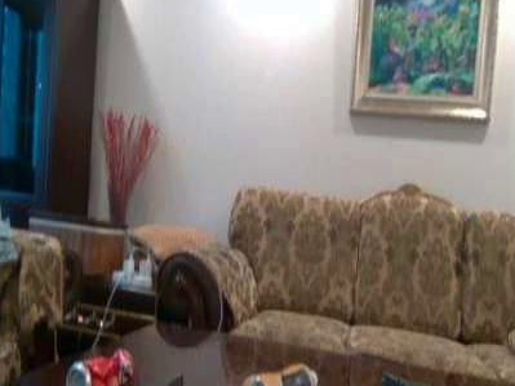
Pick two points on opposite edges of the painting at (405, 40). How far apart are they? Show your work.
True span ≈ 77.9 cm
Opposite edges: (358, 37), (494, 46)
Span in pixels = √((494 - 358)² + (46 - 37)²) = 136 px
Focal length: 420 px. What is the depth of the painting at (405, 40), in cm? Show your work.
Distance = focal length × true span / span in pixels = 420 × 77.9 / 136 = 240.6 cm
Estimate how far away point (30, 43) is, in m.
2.662
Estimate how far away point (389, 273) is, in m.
2.231
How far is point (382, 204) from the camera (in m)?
2.331
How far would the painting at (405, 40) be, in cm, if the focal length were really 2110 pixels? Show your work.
Distance = focal length × true span / span in pixels = 2110 × 77.9 / 136 = 1208.6 cm
